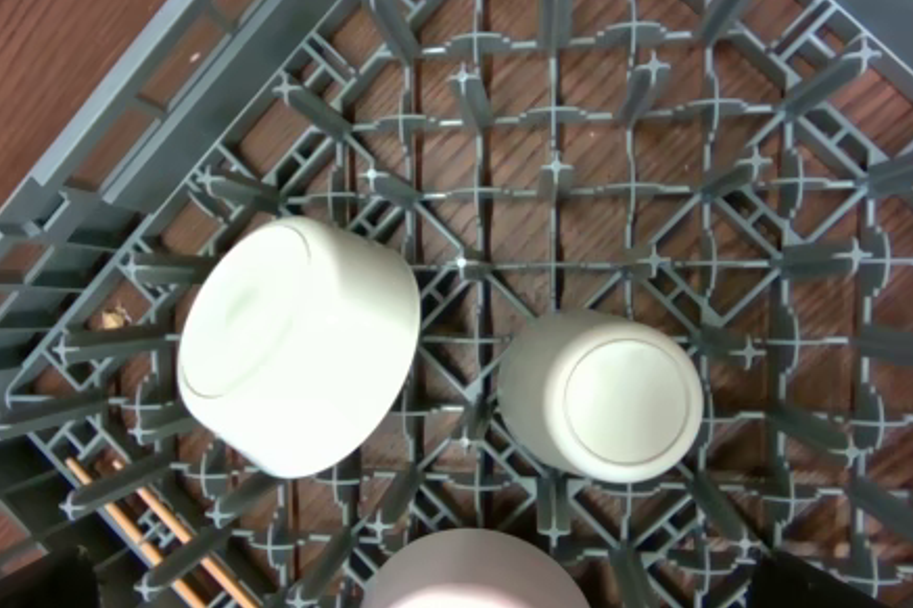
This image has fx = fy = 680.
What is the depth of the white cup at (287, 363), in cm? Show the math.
Real size ≈ 10.2 cm
Opposite edges: (243, 452), (353, 234)
Size in pixels = √((353 - 243)² + (452 - 234)²) = 244 px
Depth = focal length · real size / size in pixels = 680 · 10.2 / 244 = 28.4 cm
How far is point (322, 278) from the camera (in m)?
0.27
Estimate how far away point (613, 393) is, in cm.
24.4
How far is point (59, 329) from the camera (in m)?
0.40
